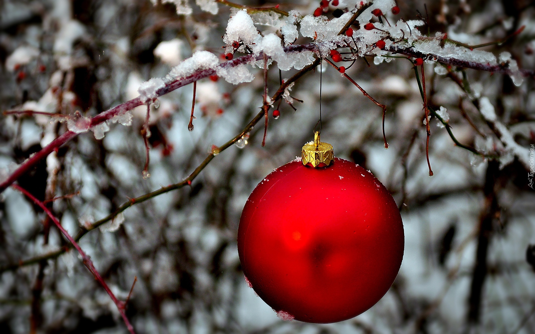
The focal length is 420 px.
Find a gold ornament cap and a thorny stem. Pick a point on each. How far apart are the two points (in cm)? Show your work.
Gold ornament cap: at (317, 153), depth ~ 19.3 cm
Thorny stem: at (426, 119), depth ~ 18.9 cm
Gap across the image ~ 5.1 cm
Depth gap = 19.3 - 18.9 = 0.4 cm
Straight-line distance = sqrt(gap across the image**2 + depth gap**2) = sqrt(5.1**2 + 0.4**2) = 5.1 cm
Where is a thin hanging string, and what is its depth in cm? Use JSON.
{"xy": [320, 93], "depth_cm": 18.3}
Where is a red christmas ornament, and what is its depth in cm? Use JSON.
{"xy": [321, 238], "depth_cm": 17.9}
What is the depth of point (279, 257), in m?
0.184
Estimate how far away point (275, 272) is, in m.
0.187
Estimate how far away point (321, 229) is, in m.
0.179
